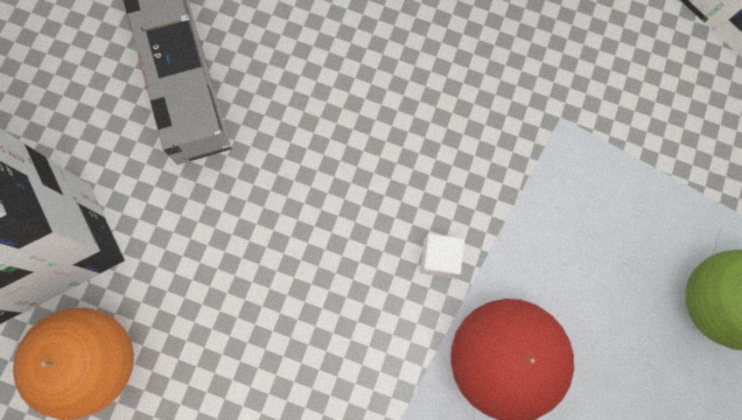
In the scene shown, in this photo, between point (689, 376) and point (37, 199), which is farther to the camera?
point (689, 376)

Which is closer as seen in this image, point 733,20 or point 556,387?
point 556,387

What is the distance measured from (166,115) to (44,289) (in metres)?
0.139

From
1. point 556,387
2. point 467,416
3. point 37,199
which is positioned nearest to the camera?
point 37,199

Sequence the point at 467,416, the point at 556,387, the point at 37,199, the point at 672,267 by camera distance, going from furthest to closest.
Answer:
the point at 672,267, the point at 467,416, the point at 556,387, the point at 37,199

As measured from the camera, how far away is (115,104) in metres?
0.451

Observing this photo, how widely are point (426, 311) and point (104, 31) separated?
1.066 feet

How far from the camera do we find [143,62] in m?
0.420

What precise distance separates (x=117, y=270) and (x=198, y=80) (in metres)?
0.146

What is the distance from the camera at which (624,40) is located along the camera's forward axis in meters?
0.481

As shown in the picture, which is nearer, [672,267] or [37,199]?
[37,199]

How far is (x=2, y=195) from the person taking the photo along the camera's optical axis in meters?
0.281

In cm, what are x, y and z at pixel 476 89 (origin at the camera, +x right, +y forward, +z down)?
(8.2, 46.6, -9.3)

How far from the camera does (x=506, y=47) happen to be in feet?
1.560

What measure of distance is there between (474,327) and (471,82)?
0.647ft

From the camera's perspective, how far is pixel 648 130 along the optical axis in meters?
0.465

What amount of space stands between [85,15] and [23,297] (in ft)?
0.729

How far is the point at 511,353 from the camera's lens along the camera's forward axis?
13.91 inches

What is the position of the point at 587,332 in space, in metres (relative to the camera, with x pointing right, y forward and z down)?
(0.154, 0.428, 0.087)

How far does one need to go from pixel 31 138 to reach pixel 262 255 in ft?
0.631

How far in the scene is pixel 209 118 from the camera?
0.413m

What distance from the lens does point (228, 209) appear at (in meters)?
0.437

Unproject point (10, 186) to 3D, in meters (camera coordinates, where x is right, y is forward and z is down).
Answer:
(-0.177, 0.296, -0.011)
